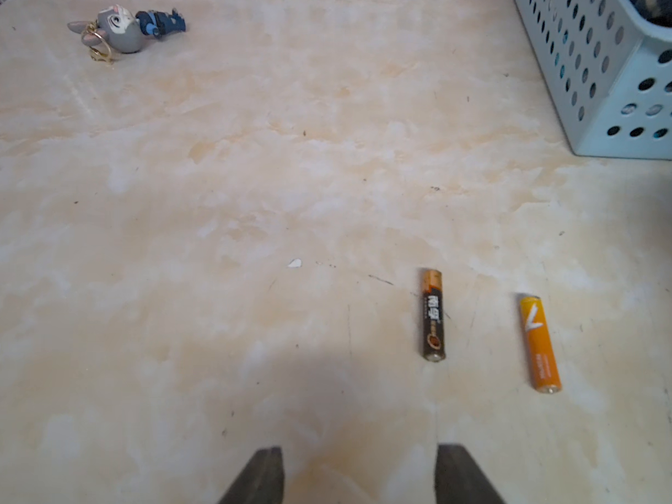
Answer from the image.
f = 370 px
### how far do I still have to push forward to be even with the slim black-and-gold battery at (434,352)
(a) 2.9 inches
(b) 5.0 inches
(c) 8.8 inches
a

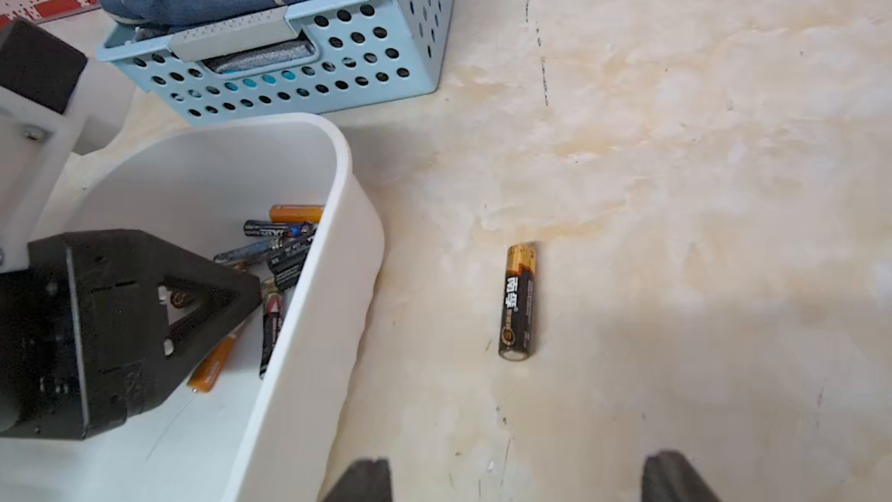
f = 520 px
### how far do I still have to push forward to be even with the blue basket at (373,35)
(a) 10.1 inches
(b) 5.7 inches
a

